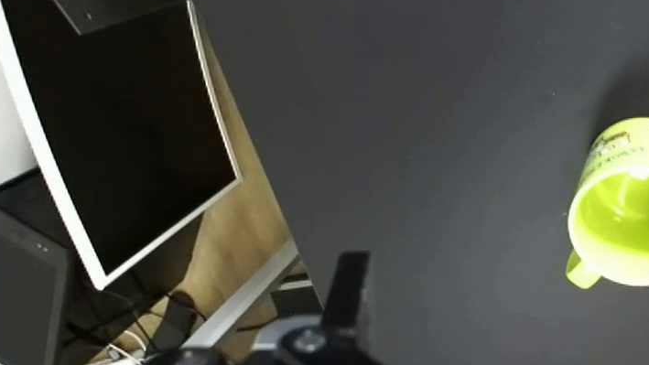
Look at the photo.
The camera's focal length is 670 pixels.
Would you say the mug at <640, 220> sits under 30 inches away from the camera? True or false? true
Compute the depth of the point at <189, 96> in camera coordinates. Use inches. around 59.6 inches
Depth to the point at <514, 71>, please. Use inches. around 19.7 inches
